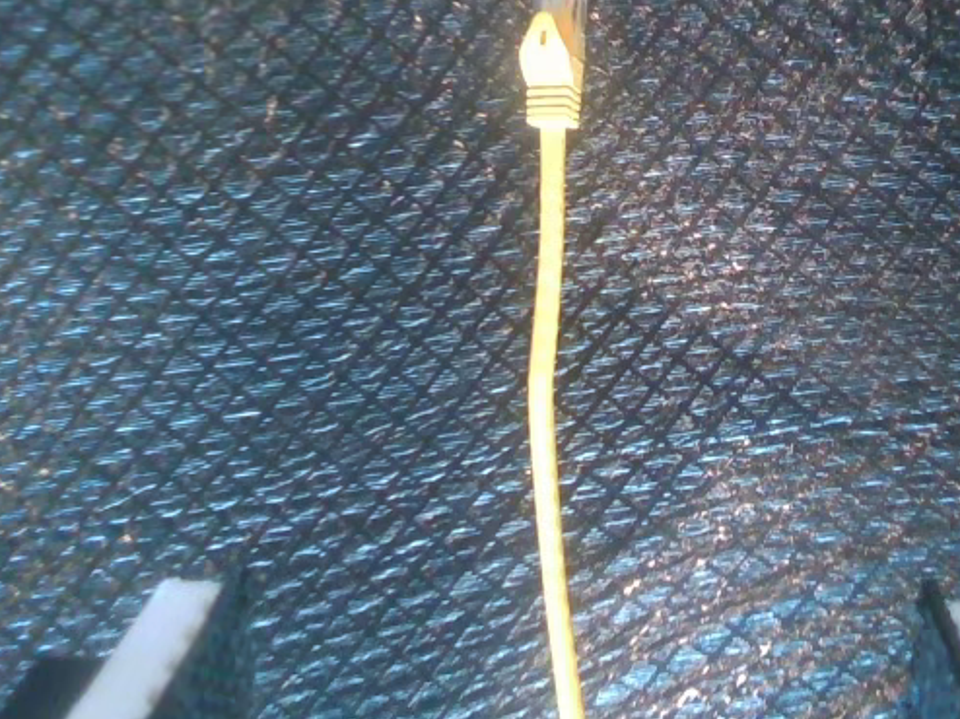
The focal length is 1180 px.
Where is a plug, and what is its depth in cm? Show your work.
Location: (552, 47)
Opposite edges: (521, 45), (584, 48)
Span in the image = sqrt((584 - 521)**2 + (48 - 45)**2) = 63 px
True span ~ 1.5 cm
Distance = focal length * true span / span in the image = 1180 * 1.5 / 63 = 28.1 cm
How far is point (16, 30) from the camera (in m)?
0.287
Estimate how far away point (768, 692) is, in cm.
29.8
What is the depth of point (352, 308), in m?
0.293
